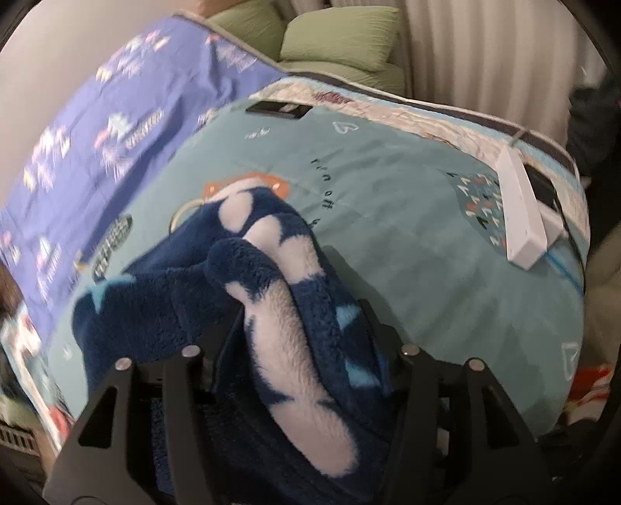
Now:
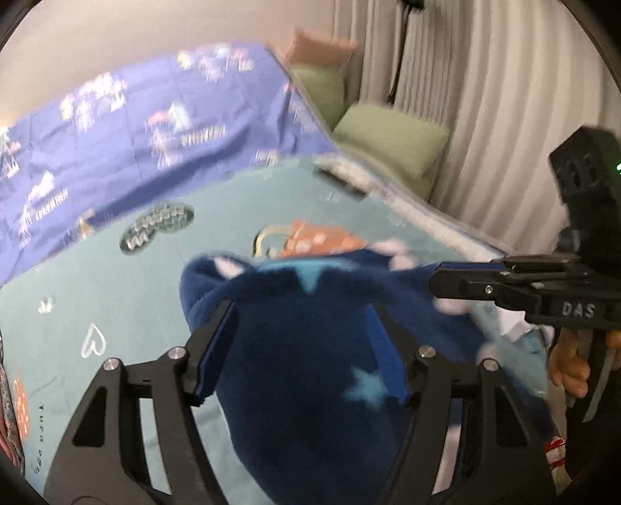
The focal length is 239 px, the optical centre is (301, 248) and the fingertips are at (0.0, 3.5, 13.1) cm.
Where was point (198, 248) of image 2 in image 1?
[135, 254]
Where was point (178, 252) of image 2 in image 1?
[123, 265]
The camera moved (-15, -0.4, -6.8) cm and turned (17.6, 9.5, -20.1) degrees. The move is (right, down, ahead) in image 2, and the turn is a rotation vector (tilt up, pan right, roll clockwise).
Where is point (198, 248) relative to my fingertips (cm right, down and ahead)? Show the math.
Match in image 1: (135, 254)
Lens distortion: too large to triangulate
Depth ≈ 31.8 cm
Right of the camera ≈ -14.7 cm
Down from the camera ≈ 0.1 cm
From the fingertips = (right, down, depth) − fingertips = (-14.7, 0.1, 31.8) − (0.0, 3.5, 13.1) = (-14.7, -3.4, 18.7) cm
Between the fingers? no
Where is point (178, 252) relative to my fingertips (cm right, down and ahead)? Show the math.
Match in image 1: (123, 265)
Lens distortion: too large to triangulate
Depth ≈ 30.8 cm
Right of the camera ≈ -17.5 cm
Down from the camera ≈ 0.6 cm
From the fingertips = (right, down, depth) − fingertips = (-17.5, 0.6, 30.8) − (0.0, 3.5, 13.1) = (-17.5, -2.9, 17.7) cm
Between the fingers? no
